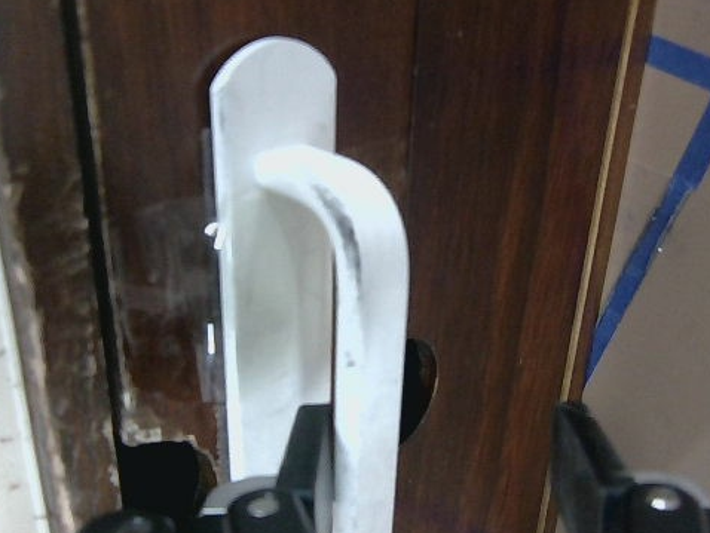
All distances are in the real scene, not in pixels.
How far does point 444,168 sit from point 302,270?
5.5cm

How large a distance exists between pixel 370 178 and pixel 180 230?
3.8cm

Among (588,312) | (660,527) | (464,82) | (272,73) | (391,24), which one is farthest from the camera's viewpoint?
(588,312)

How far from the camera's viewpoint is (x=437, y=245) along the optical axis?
194 millimetres

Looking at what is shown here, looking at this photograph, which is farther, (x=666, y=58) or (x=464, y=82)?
(x=666, y=58)

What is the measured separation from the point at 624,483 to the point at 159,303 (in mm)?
92

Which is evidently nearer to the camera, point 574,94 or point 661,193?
point 574,94

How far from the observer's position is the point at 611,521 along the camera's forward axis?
111 millimetres

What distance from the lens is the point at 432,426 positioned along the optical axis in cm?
22.2

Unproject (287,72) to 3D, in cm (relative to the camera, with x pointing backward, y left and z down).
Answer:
(-13.8, 1.3, -3.8)

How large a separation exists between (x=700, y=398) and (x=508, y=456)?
7.4 centimetres

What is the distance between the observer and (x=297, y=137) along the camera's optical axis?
0.144 metres

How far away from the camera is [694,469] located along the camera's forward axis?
260mm

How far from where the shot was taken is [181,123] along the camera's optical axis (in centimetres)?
13.0

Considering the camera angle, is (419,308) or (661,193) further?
(661,193)

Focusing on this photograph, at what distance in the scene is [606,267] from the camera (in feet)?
0.869

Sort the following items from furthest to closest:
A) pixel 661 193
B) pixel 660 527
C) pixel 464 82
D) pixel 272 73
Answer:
pixel 661 193 → pixel 464 82 → pixel 272 73 → pixel 660 527

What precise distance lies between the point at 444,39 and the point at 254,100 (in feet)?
0.193

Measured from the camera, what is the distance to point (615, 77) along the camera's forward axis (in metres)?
0.227

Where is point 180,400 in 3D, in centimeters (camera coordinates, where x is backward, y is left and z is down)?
(-15.0, 3.7, 2.8)

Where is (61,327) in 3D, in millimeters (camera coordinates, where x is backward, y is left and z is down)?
(-126, 52, 11)

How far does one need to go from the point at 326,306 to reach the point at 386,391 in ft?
0.102

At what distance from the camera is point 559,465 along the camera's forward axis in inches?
5.65
